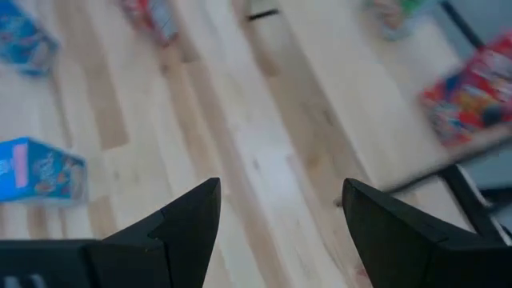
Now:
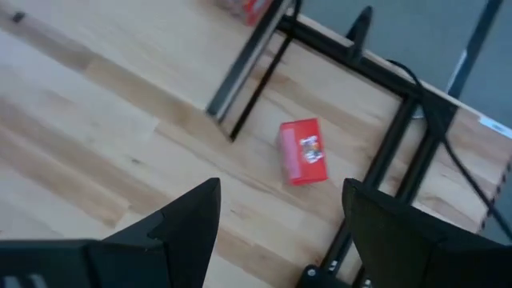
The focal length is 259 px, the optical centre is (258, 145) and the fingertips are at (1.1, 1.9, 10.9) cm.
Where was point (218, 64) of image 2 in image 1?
[405, 158]
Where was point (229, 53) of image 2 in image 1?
[418, 157]
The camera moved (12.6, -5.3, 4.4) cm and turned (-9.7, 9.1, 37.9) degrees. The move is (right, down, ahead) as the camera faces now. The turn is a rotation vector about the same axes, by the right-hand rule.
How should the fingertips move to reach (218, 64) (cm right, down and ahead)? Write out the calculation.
Match in image 1: (405, 158)
Lens distortion: small
With the camera's turn undone = (405, 158) rotated by (9.7, -9.1, -37.9) degrees = (326, 40)
Disparity in x = 326 - 218 = 108 px
Pixels from centre = 326 - 258 = 68 px
Depth = (focal length * move right - pixels from centre * move ahead) / disparity = (259 * 12.6 - 68 * 4.4) / 108 = (3263.4 - 299.2) / 108 = 2964.2 / 108 = 27.4 cm
Right of the camera = (x - centre x) * depth / focal length = (218 - 258) * 27.4 / 259 = -4.2 cm
Down from the camera = (y - centre y) * depth / focal length = (64 - 145) * 27.4 / 259 = -8.6 cm
From the fingertips = (right, down, depth) - fingertips = (-4.2, -8.6, 27.4) - (1.1, 1.9, 10.9) = (-5.3, -10.5, 16.5) cm
Is that point where the fingertips would close? no
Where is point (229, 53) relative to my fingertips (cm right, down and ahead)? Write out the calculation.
Match in image 1: (418, 157)
Lens distortion: small
With the camera's turn undone = (418, 157) rotated by (9.7, -9.1, -37.9) degrees = (335, 32)
Disparity in x = 335 - 229 = 106 px
Pixels from centre = 335 - 258 = 77 px
Depth = (focal length * move right - pixels from centre * move ahead) / disparity = (259 * 12.6 - 77 * 4.4) / 106 = (3263.4 - 338.8) / 106 = 2924.6 / 106 = 27.6 cm
Right of the camera ≈ -3.2 cm
Down from the camera ≈ -9.9 cm
From the fingertips = (right, down, depth) - fingertips = (-3.2, -9.9, 27.6) - (1.1, 1.9, 10.9) = (-4.3, -11.8, 16.7) cm
Is that point where the fingertips would close? no
